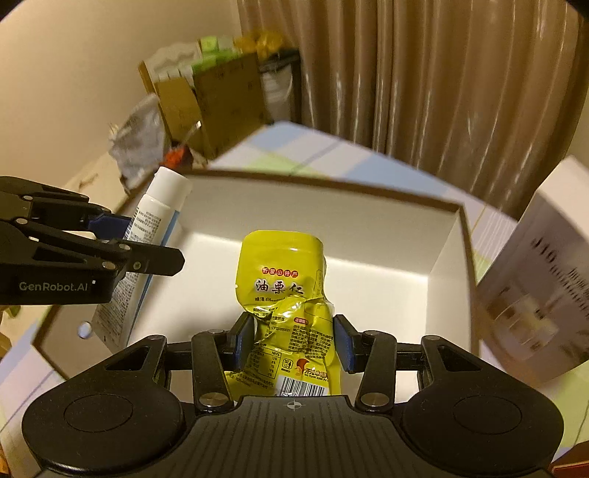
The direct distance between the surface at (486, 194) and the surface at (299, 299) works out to 141 cm.
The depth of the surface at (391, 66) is 97 cm.
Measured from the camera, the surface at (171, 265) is 16 cm away.
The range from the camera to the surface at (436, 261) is 27 cm.
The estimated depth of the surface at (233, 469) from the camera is 4 cm.
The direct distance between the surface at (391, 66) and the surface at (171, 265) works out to 128 cm.
